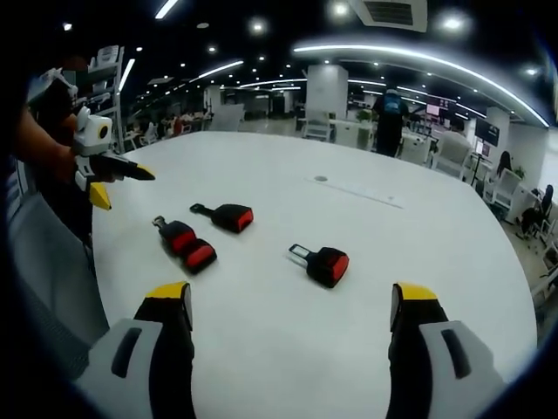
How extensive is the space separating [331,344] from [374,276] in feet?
0.416

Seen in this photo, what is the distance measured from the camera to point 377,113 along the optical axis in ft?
7.218

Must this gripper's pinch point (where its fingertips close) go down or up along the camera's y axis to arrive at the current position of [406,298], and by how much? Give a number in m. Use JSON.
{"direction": "up", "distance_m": 0.023}

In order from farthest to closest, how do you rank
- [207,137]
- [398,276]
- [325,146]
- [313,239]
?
[207,137], [325,146], [313,239], [398,276]

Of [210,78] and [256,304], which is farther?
[210,78]

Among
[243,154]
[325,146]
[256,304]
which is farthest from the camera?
[325,146]

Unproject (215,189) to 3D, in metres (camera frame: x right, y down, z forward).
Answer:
(-0.194, -0.048, 0.491)

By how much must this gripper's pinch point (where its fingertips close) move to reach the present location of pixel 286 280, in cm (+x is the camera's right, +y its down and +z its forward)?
(-0.2, 3.9, 11.4)

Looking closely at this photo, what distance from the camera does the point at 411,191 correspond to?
531 mm

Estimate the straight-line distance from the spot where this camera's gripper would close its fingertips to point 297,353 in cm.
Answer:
9.4

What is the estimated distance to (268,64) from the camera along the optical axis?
4420 millimetres

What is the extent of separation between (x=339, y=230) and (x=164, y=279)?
319mm

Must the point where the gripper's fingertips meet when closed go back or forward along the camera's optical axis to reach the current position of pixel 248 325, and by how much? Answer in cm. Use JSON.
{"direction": "forward", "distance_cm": 5.2}

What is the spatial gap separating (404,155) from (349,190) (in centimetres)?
273.1

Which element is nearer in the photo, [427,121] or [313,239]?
[313,239]

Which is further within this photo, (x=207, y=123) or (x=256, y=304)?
(x=207, y=123)

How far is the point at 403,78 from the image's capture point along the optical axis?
3538mm

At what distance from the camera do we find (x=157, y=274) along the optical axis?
0.731 ft

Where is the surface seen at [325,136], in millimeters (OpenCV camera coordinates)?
(658, -1147, 2813)

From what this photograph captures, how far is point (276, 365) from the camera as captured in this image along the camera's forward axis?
5.33 inches

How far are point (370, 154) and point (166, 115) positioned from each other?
6.492 metres

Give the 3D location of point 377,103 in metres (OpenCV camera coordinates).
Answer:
(1.363, -1.523, 2.163)

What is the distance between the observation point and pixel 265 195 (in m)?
0.464

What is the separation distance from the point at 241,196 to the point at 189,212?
13.5cm

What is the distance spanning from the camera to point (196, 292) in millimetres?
208

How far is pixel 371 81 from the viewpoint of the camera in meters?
4.062

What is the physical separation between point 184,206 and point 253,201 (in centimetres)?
17.4
